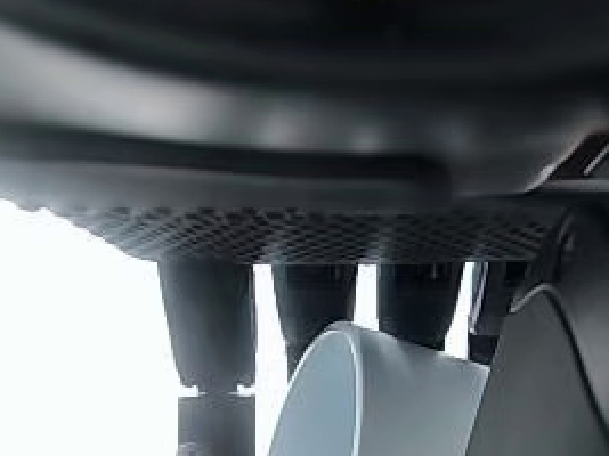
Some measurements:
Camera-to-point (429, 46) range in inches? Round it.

2

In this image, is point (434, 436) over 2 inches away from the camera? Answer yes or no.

yes

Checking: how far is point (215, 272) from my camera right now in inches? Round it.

5

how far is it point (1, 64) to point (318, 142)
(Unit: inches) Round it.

1

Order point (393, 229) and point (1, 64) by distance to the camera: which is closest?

point (1, 64)

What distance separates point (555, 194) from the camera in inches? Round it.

3

